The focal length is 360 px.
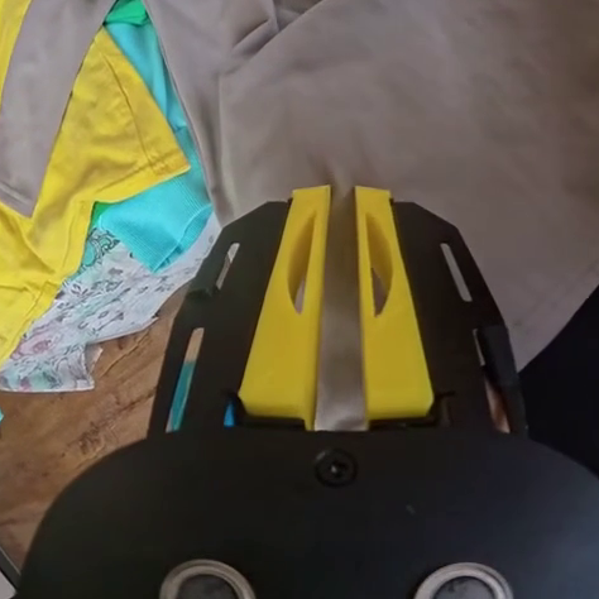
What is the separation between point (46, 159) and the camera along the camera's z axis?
0.878 ft

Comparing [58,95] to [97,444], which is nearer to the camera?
[58,95]

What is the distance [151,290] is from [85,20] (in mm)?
381

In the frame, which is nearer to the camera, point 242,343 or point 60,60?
point 242,343

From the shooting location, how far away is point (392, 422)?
0.07 meters

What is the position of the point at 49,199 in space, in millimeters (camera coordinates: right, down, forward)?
(-231, -73, 277)

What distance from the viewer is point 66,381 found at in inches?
25.16

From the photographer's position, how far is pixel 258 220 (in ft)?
0.34

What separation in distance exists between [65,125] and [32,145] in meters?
0.04

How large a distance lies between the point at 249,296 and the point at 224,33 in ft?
0.79

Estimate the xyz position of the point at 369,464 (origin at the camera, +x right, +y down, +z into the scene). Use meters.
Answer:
(0.010, 0.027, 0.056)

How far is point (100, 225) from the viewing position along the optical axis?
0.28 metres

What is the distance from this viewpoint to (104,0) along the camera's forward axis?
0.784 ft

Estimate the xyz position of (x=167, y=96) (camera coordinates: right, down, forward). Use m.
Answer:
(-0.109, -0.149, 0.239)

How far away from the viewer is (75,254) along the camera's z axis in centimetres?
29.3

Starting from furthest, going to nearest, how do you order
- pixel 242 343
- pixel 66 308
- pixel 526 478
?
pixel 66 308
pixel 242 343
pixel 526 478

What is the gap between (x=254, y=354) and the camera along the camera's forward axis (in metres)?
0.08

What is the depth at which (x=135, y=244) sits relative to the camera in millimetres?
276

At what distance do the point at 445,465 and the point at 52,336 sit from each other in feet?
1.79

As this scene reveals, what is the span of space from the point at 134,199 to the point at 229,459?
249 millimetres

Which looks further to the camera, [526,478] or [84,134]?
[84,134]

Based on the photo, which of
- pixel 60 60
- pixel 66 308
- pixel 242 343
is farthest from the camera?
pixel 66 308

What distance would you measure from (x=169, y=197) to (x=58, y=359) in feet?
1.75
